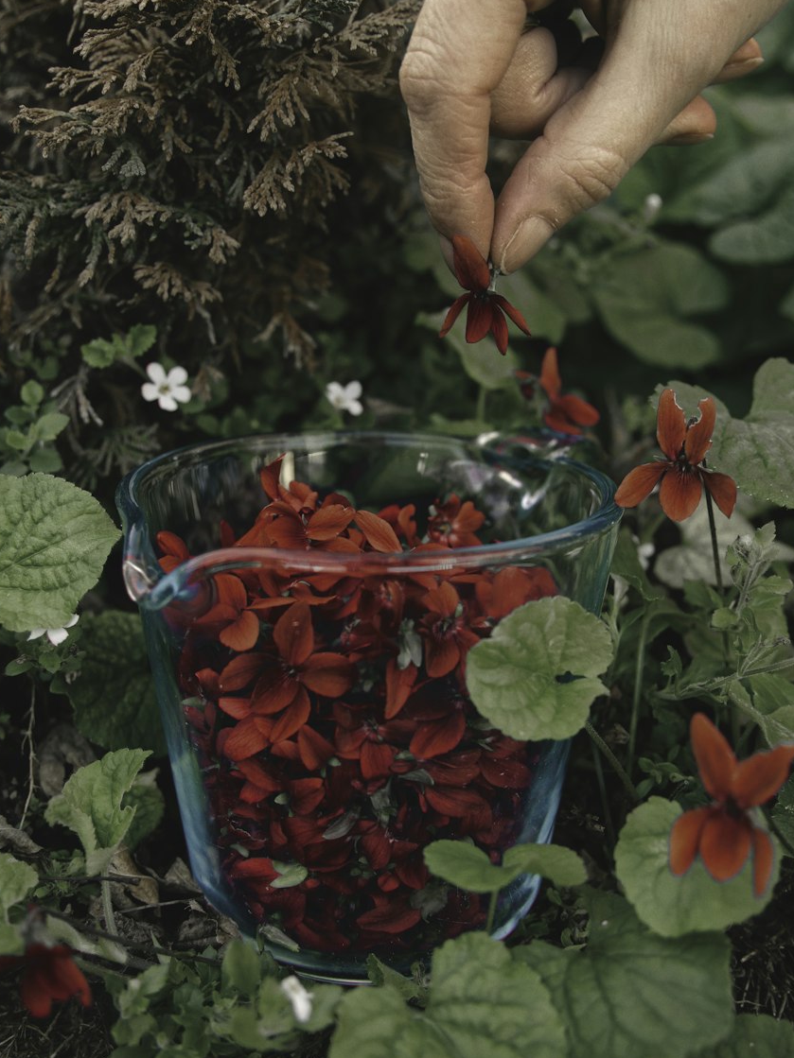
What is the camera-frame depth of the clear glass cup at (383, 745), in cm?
44.3
